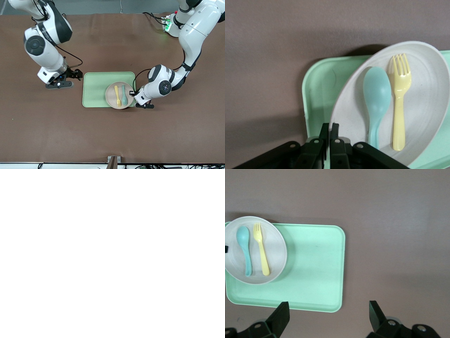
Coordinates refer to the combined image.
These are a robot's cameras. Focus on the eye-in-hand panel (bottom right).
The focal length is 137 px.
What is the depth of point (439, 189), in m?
0.351
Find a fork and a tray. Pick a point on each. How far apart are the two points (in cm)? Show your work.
Fork: at (262, 254), depth ≈ 40.4 cm
Tray: at (316, 268), depth ≈ 41.0 cm
Gap across the image ≈ 16.9 cm
Depth gap = 41.0 - 40.4 = 0.6 cm
Straight-line distance = √(gap across the image² + depth gap²) = √(16.9² + 0.6²) = 16.9 cm
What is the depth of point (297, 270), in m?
0.417
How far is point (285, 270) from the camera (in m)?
0.420
